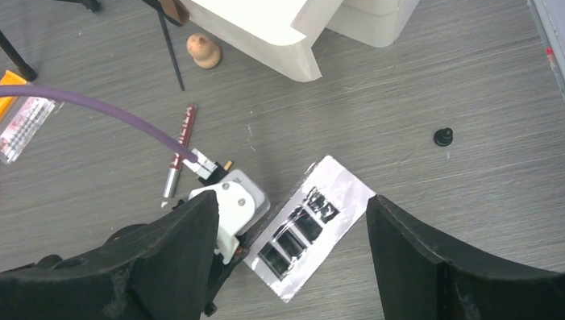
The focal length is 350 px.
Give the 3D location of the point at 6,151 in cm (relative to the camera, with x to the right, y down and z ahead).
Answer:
(-42.5, -1.4, 55.1)

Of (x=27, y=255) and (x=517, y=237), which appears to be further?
(x=27, y=255)

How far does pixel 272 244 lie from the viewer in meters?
0.432

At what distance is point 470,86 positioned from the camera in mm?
414

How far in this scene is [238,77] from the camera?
48.7 centimetres

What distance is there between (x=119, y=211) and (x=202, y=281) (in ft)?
1.349

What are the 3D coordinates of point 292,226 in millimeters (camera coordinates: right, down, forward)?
(13, 82, 430)

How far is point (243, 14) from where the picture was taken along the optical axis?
0.814ft

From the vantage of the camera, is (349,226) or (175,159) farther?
(175,159)

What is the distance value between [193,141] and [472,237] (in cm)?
36.9

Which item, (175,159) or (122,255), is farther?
(175,159)

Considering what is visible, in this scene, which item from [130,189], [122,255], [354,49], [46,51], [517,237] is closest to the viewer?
[122,255]

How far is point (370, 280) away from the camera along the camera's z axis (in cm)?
39.9

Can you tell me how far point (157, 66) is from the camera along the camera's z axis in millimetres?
521

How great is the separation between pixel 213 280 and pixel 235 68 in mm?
295

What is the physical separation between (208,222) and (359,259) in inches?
12.24

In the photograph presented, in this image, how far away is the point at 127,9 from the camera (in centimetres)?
55.3

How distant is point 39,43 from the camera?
0.581 metres

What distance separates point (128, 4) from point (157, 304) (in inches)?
22.97

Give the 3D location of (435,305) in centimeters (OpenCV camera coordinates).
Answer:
(3.4, 3.2, 7.6)

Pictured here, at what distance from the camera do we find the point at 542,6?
1.366 ft

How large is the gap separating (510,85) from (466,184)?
13.3 centimetres

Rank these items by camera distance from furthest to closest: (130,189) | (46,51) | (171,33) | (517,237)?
1. (46,51)
2. (171,33)
3. (130,189)
4. (517,237)
